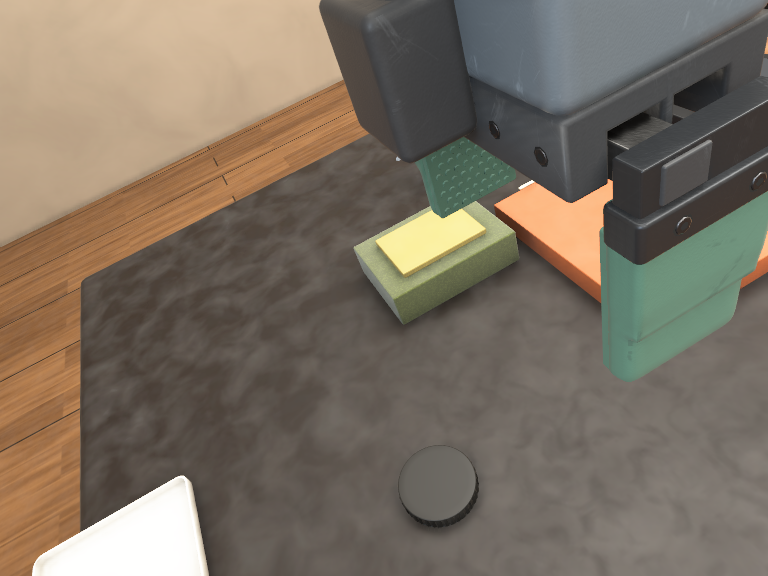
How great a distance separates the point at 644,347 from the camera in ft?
0.460

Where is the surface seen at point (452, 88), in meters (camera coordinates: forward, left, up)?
(0.125, -0.016, 0.046)

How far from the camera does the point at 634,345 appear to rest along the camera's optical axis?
0.139m

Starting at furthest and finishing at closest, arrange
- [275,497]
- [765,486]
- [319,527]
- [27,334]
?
[27,334]
[275,497]
[319,527]
[765,486]

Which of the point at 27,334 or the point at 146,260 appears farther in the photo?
the point at 27,334

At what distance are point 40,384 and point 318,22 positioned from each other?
90.87 inches

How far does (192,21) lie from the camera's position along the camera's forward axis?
9.179ft

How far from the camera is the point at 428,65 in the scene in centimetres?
11.9

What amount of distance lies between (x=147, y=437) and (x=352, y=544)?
28.9cm

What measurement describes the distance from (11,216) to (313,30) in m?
1.942

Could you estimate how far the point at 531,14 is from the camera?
0.308ft

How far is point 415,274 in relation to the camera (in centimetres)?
61.0

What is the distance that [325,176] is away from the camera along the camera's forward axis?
0.916 m

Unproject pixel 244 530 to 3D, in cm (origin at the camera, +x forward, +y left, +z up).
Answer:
(49.7, 12.8, -22.2)

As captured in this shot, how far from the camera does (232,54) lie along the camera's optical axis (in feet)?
9.711

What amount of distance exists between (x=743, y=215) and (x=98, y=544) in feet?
1.980

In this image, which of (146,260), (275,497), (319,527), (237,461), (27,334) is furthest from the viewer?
(27,334)

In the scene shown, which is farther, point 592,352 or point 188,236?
point 188,236

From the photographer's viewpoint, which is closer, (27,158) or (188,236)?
(188,236)

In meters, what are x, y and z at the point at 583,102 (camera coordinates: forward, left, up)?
(0.102, -0.037, 0.035)

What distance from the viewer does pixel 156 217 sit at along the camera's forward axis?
2.713 meters

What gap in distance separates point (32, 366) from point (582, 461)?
2275 mm

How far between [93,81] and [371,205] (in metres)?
2.602
